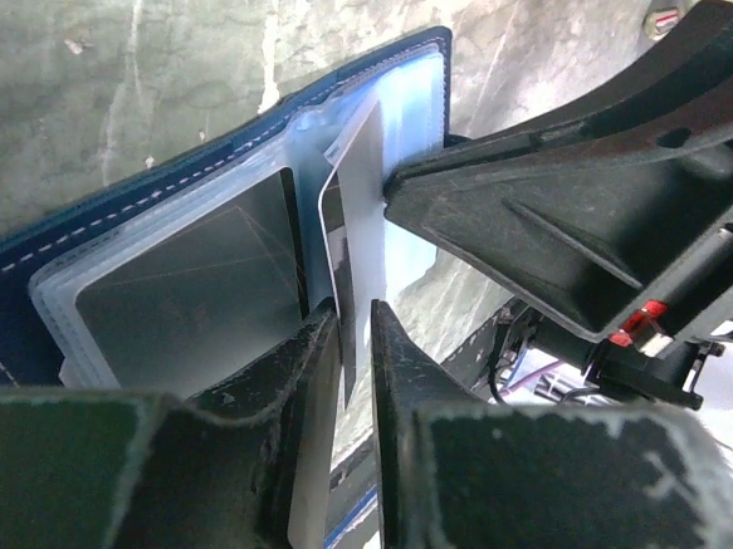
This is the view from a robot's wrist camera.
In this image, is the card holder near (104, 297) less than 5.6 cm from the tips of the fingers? No.
